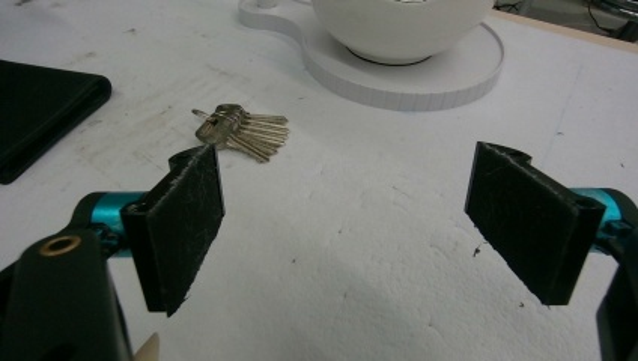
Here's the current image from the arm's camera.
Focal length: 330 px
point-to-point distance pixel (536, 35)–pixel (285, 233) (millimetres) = 309
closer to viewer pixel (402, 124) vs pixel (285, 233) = pixel (285, 233)
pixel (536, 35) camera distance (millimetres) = 305
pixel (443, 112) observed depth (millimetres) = 228
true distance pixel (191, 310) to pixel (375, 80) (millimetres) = 184
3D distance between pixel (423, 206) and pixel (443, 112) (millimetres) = 88
